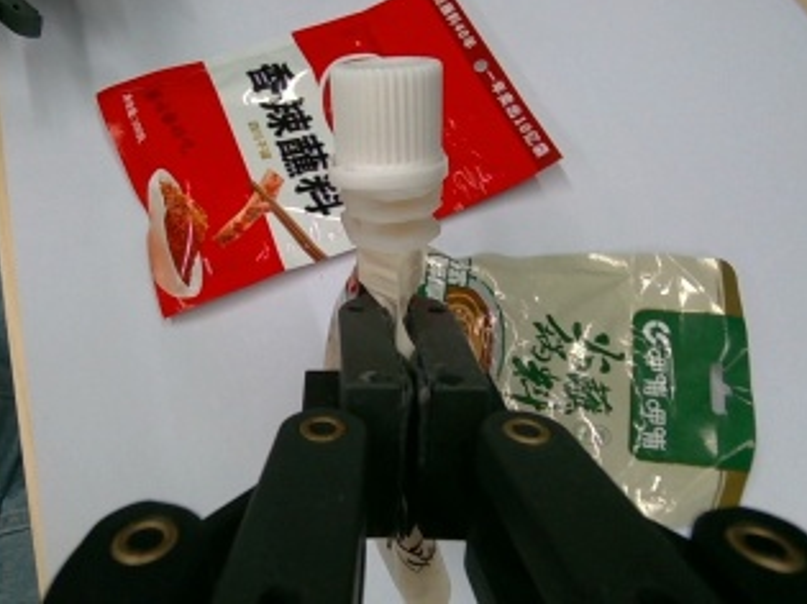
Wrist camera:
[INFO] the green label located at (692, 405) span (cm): 7.1
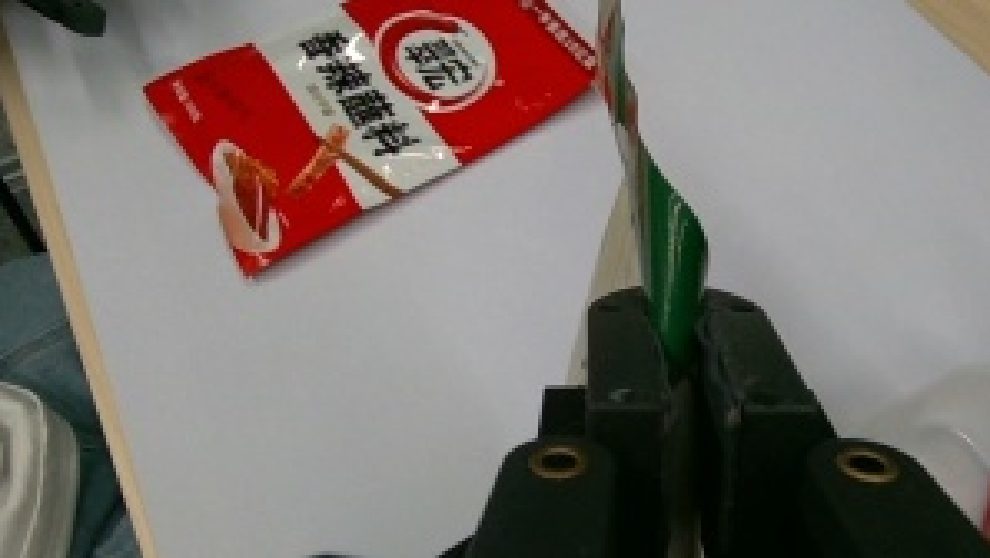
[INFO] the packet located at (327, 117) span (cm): 22.1
